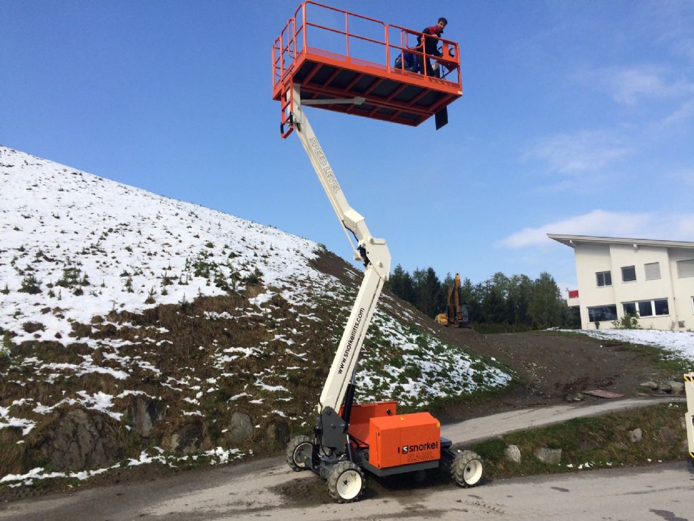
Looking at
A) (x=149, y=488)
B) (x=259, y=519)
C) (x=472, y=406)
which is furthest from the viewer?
(x=472, y=406)

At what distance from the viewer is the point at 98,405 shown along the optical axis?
1202 centimetres

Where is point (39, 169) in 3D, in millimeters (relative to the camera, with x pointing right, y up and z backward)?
(-18413, 5420, -29688)

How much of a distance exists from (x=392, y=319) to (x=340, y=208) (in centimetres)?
1390

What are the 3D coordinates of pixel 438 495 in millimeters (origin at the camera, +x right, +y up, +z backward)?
(1713, -4380, -9242)

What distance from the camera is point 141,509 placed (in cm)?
866

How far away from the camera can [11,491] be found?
941 cm

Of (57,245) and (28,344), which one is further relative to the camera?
(57,245)

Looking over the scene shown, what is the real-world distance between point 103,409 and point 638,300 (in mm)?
40888

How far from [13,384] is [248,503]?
704cm

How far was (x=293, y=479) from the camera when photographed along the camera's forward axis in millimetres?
10133

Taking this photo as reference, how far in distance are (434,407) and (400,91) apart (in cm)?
1044

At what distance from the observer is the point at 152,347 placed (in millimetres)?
15008

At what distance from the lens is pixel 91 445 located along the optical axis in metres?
11.1

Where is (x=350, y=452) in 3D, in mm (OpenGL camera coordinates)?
(69, -3559, -9180)

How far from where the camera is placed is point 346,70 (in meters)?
10.1

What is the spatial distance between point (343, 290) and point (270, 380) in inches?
413

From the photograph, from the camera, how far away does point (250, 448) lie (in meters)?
12.6

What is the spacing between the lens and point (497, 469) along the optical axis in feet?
35.6

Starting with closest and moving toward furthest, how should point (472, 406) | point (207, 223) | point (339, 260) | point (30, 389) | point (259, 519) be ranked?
point (259, 519)
point (30, 389)
point (472, 406)
point (207, 223)
point (339, 260)

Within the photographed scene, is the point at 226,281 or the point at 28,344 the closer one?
the point at 28,344

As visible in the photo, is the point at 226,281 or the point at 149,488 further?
the point at 226,281

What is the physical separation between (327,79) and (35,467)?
1000 centimetres
